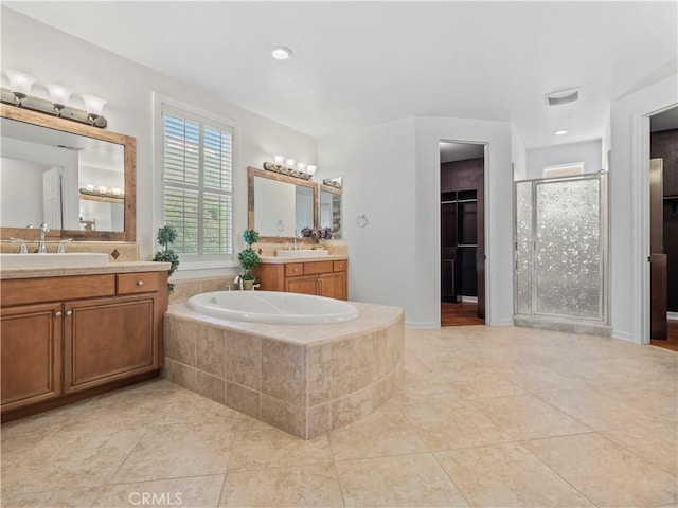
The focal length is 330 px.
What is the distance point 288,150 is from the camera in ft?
14.3

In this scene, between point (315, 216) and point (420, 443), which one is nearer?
point (420, 443)

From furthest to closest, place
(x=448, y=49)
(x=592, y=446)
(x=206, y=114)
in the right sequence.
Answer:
(x=206, y=114) > (x=448, y=49) > (x=592, y=446)

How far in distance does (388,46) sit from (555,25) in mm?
1143

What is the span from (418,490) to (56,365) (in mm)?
2078

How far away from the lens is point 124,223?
2734 millimetres

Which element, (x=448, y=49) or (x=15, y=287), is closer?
(x=15, y=287)

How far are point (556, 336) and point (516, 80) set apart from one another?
8.76 ft

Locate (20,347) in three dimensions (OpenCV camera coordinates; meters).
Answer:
(-1.73, 0.51, 1.81)

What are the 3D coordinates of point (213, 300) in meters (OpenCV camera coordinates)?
(-1.11, 0.41, 2.94)

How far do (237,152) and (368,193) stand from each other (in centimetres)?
168

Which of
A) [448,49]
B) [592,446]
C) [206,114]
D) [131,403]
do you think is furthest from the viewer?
[206,114]

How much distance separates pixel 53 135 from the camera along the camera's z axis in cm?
239

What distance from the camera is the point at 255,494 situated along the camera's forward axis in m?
1.28

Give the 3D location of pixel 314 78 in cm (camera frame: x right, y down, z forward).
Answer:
(-23, -160, 303)

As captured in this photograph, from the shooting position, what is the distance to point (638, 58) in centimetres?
272

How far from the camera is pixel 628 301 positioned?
3383 millimetres

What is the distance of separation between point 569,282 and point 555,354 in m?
1.29

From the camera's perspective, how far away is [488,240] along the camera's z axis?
13.5 feet

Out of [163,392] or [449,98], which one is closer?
[163,392]

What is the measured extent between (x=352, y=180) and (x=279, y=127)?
1.15m

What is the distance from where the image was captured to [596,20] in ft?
7.36

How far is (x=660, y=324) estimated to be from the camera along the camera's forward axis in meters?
3.37
